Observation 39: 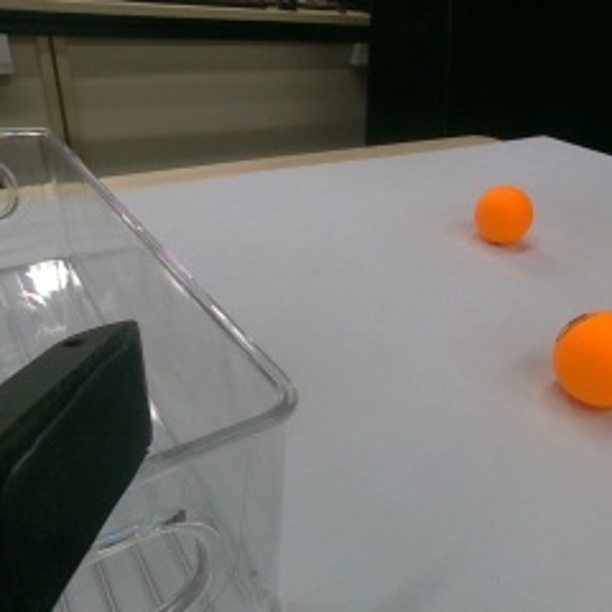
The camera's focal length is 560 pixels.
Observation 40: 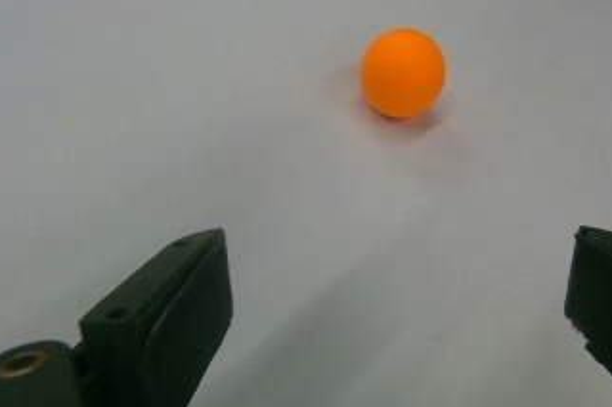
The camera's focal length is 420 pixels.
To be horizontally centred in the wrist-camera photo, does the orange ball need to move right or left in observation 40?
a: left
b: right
a

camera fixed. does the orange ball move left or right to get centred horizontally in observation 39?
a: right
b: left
b

